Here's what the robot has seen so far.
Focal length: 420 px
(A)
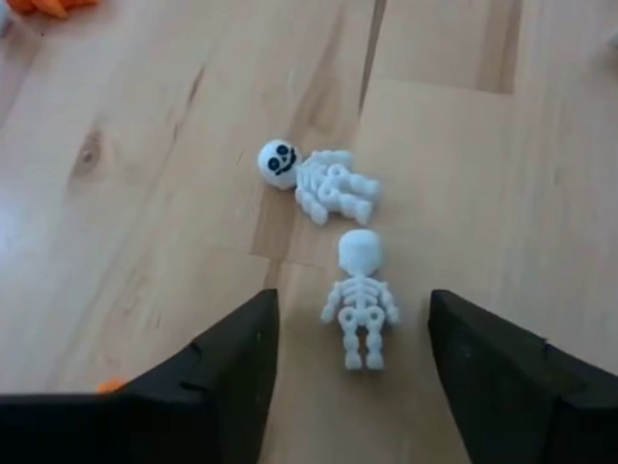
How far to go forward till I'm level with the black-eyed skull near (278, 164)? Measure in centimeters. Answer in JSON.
{"value_cm": 1.8}
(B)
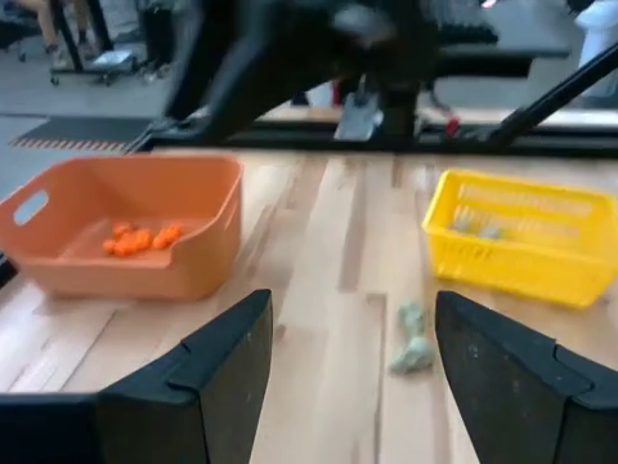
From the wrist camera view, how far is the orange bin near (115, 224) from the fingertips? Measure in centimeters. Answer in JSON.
{"value_cm": 42.0}
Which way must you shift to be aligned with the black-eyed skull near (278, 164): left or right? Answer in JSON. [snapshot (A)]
{"value": "left"}
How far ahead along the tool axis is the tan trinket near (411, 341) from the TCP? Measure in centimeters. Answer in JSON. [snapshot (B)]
{"value_cm": 16.4}
